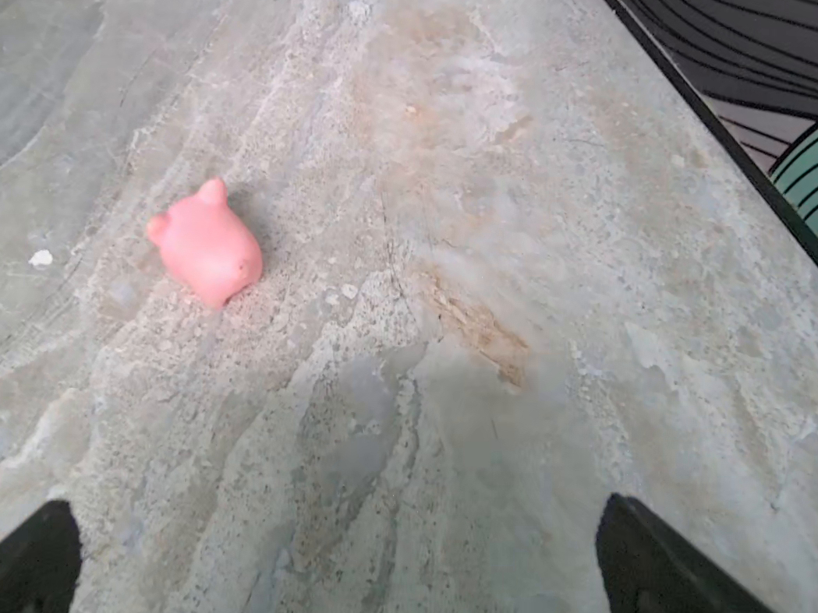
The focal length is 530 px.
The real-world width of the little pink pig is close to 1.3 in.
